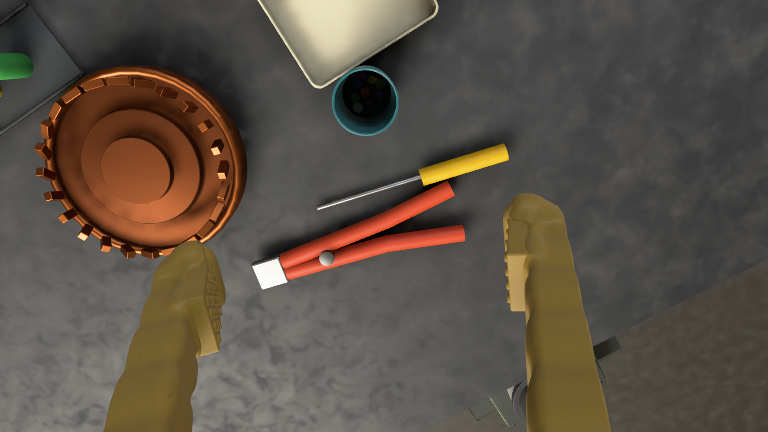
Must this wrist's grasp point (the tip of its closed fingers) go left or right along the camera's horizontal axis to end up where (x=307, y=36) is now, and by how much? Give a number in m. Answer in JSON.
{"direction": "left", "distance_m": 0.082}

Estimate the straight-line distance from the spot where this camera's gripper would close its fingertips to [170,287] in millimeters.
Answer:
62

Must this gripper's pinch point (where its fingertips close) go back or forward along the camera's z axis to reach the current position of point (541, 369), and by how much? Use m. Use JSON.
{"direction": "back", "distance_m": 0.084}

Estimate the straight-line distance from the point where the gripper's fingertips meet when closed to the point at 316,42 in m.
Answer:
0.470

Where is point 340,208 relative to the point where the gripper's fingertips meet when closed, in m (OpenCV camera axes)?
(-0.050, -0.022, 0.483)

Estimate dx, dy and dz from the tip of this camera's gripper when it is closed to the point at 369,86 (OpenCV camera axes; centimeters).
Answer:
(-1.0, -16.7, 42.5)

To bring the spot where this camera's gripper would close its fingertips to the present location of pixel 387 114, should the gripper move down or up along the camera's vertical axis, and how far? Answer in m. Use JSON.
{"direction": "up", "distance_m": 0.126}

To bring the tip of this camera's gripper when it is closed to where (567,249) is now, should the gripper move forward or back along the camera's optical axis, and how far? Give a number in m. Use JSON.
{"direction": "back", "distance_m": 0.041}

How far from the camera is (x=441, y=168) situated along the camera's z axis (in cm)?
62.1

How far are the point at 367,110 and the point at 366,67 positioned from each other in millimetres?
115

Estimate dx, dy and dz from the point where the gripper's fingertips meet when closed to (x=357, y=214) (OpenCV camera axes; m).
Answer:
(-0.027, -0.014, 0.486)

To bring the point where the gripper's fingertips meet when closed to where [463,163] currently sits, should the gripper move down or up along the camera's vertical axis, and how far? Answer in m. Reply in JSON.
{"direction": "up", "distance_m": 0.077}

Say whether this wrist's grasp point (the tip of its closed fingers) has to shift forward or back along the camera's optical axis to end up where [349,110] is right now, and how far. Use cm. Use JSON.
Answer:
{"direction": "forward", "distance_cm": 43.3}

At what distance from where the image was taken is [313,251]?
0.651 m

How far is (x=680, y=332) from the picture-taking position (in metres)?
1.684

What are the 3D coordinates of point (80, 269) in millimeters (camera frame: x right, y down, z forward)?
(-411, 72, 675)

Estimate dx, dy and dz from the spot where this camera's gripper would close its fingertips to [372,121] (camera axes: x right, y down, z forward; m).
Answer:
(-0.006, -0.122, 0.408)

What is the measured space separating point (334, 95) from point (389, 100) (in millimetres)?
118

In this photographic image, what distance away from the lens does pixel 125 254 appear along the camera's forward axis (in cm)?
60.5

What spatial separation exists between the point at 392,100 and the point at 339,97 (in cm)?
6.0
